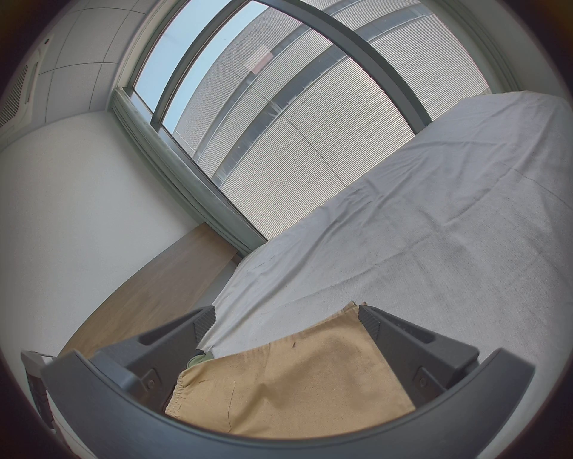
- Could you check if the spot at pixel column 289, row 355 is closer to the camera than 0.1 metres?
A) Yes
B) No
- B
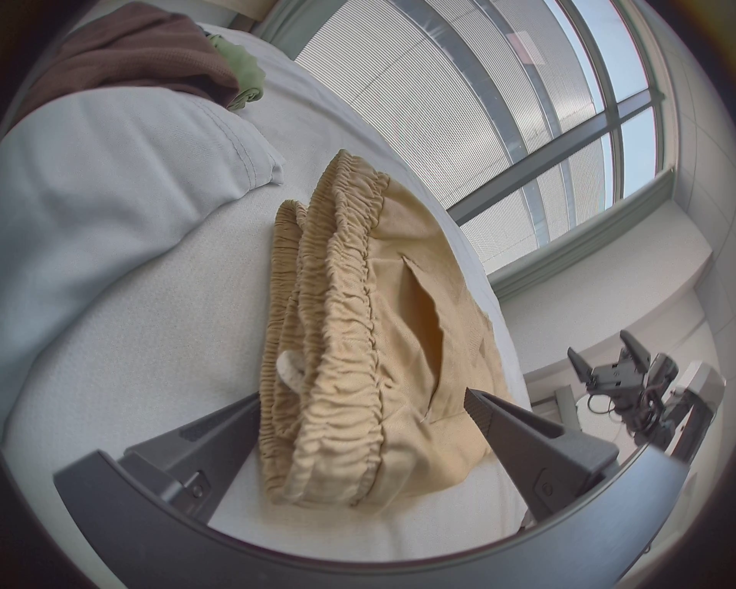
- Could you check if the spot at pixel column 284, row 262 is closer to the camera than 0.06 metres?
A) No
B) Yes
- A
